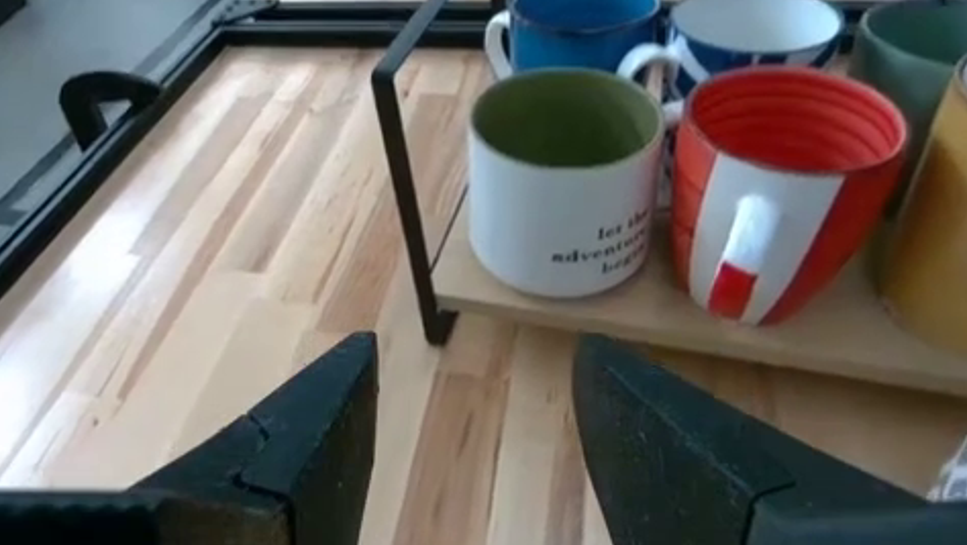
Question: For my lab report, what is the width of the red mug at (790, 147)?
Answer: 0.085 metres

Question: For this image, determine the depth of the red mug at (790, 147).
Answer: 0.314 metres

